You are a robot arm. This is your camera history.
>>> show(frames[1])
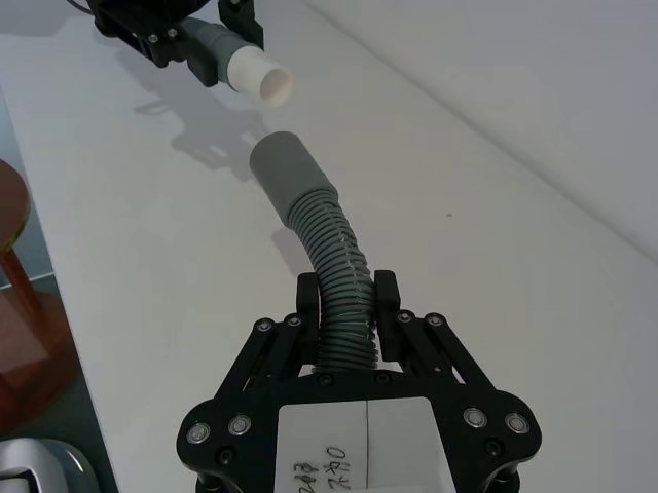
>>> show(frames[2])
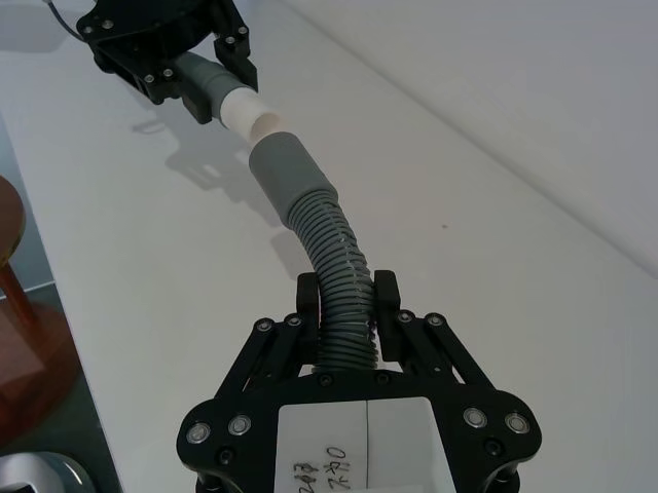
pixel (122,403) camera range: 9 inches
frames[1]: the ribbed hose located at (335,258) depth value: 7 inches
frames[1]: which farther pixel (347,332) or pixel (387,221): Pixel (387,221)
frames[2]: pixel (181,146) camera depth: 15 inches
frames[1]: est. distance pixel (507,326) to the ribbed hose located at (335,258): 8 inches
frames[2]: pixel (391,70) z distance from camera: 20 inches
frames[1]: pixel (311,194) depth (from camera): 7 inches
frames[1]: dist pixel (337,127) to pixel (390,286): 12 inches
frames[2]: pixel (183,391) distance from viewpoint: 10 inches
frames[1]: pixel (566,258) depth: 14 inches
